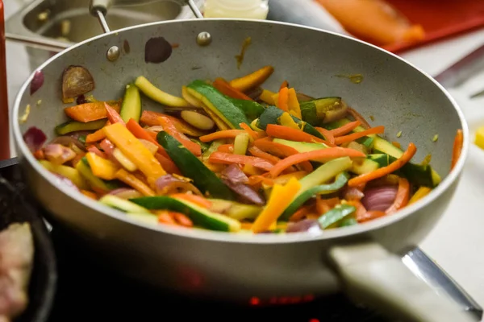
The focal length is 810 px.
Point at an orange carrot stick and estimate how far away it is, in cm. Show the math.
Position in the image: (314, 157)
Edges: (270, 170), (363, 153)
Size in the image = sqrt((363 - 270)^2 + (170 - 153)^2) = 95 px
Real size: about 6.7 cm
Depth = focal length * real size / size in the image = 810 * 6.7 / 95 = 57.1 cm
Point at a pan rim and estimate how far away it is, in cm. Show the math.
Position in the image: (249, 237)
Edges: (14, 140), (456, 179)
Size in the image = sqrt((456 - 14)^2 + (179 - 140)^2) = 444 px
Real size: about 24.5 cm
Depth = focal length * real size / size in the image = 810 * 24.5 / 444 = 44.7 cm
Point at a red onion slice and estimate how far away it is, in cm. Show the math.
Position in the image: (245, 192)
Edges: (222, 179), (264, 204)
Size in the image = sqrt((264 - 222)^2 + (204 - 179)^2) = 49 px
Real size: about 3.4 cm
Depth = focal length * real size / size in the image = 810 * 3.4 / 49 = 56.2 cm
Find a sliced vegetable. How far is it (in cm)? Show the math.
Position in the image: (191, 212)
Edges: (131, 199), (239, 228)
Size in the image = sqrt((239 - 131)^2 + (228 - 199)^2) = 112 px
Real size: about 7.0 cm
Depth = focal length * real size / size in the image = 810 * 7.0 / 112 = 50.6 cm
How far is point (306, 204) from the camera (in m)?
0.55
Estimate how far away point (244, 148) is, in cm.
60.4
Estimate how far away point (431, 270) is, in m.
0.56
